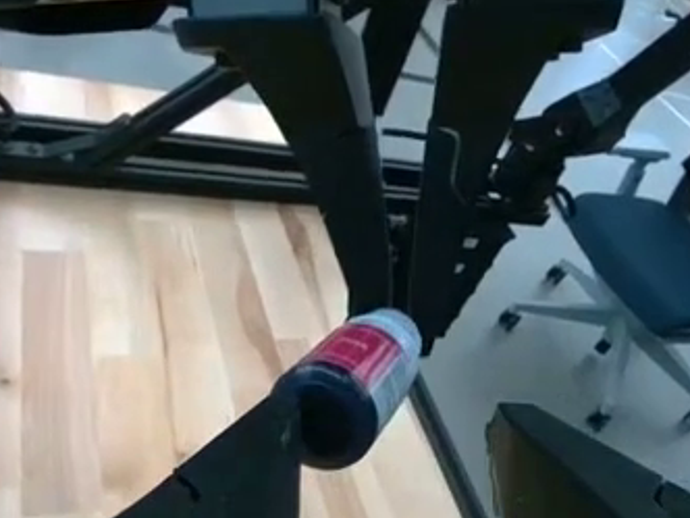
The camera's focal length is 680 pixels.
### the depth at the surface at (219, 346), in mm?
494 mm

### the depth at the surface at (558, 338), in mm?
2101 mm

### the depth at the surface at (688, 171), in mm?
1977 mm

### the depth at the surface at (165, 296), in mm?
513 mm

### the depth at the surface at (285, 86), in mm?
126 mm

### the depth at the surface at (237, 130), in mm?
721 mm

